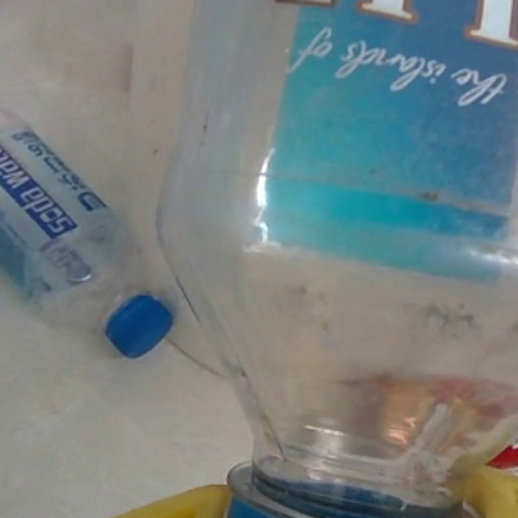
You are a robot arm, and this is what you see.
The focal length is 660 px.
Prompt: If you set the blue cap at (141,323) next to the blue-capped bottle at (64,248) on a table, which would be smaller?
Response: blue cap

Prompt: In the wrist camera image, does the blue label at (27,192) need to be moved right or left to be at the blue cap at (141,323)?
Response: right

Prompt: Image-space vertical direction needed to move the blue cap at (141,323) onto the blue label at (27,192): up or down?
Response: up

